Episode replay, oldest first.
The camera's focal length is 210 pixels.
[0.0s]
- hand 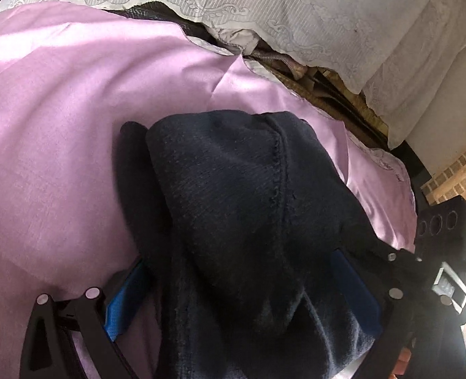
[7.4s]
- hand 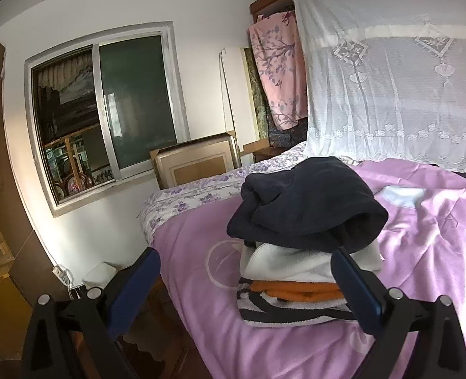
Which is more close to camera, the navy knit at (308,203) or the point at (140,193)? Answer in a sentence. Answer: Depth-wise, of the navy knit at (308,203) and the point at (140,193), the nearer is the navy knit at (308,203).
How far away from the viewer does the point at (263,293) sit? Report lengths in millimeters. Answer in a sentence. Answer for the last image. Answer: Judging by eye, the point at (263,293) is 233 millimeters from the camera.
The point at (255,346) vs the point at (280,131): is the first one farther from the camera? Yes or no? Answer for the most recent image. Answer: No
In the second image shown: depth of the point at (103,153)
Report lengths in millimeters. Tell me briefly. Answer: The depth of the point at (103,153) is 1404 millimeters.
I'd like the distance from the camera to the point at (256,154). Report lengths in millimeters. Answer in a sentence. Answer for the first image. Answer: Relative to the camera, the point at (256,154) sits at a depth of 123 millimeters.
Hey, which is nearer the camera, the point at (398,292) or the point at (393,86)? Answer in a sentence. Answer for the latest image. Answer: Of the point at (393,86) and the point at (398,292), the one nearer the lens is the point at (398,292).
